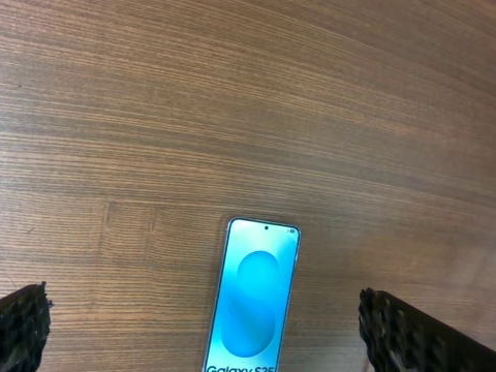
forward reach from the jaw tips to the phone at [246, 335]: 13.5 centimetres
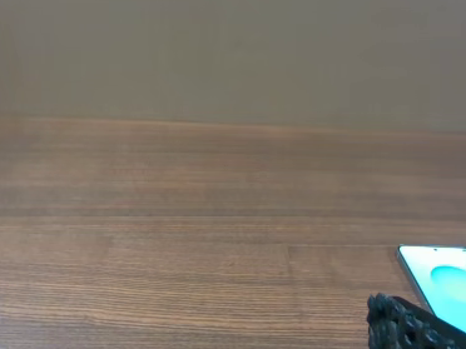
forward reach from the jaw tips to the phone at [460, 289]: 18.3 centimetres
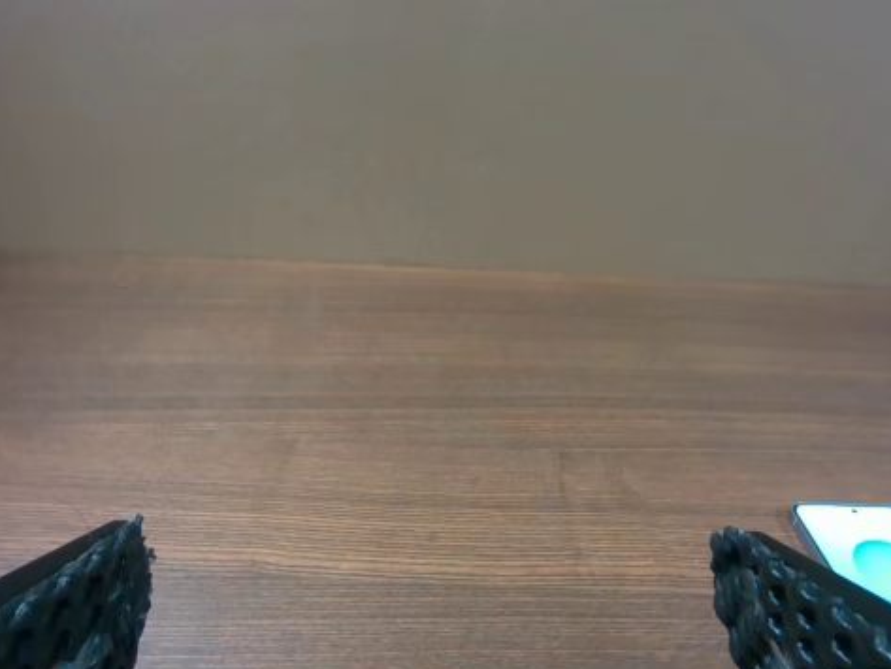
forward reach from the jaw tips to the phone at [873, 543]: 17.2 centimetres
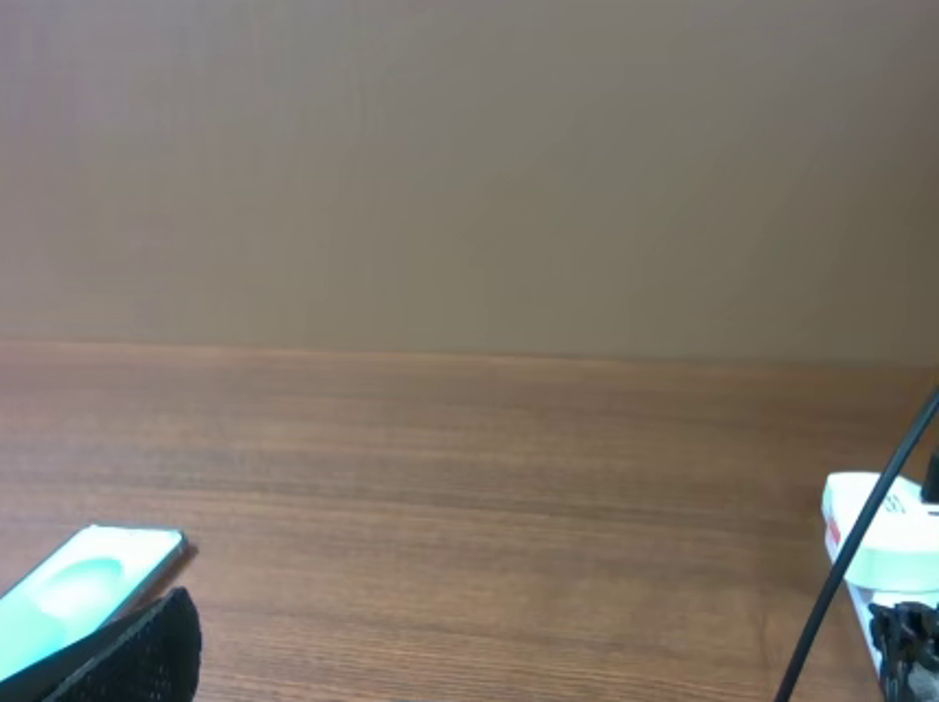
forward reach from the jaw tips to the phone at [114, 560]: 23.7 centimetres
